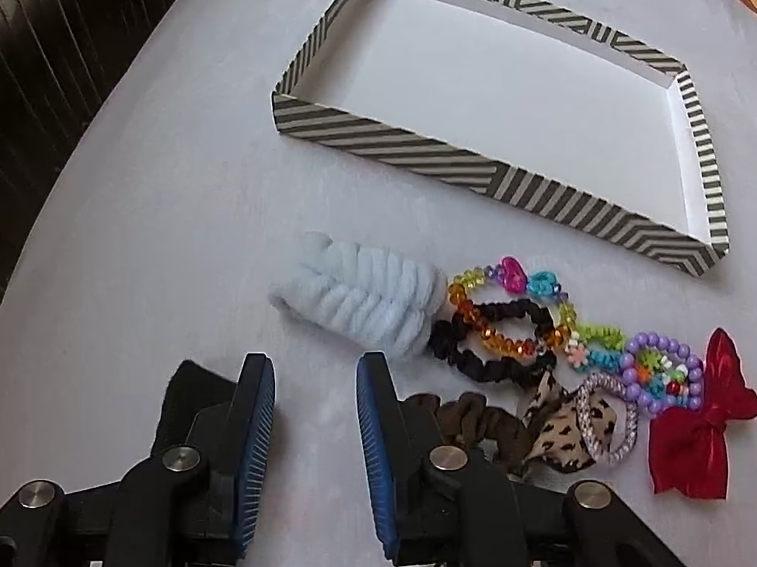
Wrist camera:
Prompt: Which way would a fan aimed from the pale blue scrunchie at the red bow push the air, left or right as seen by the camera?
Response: Right

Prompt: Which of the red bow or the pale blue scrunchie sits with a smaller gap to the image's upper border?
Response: The pale blue scrunchie

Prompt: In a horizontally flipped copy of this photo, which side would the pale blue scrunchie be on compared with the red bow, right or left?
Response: Right

